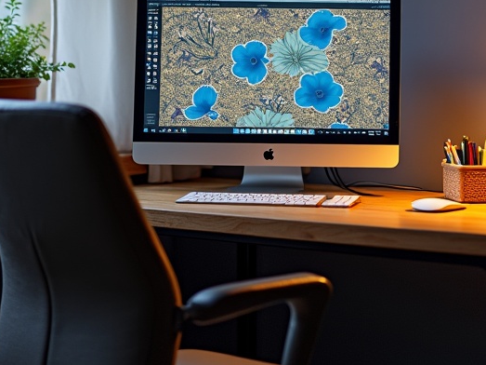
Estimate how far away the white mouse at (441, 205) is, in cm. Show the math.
Opposite edges: (410, 205), (464, 205)
Real size ≈ 11.6 cm
Size in pixels = 464 - 410 = 54 px
Focal length ≈ 1170 px
Depth = focal length · real size / size in pixels = 1170 · 11.6 / 54 = 251.3 cm
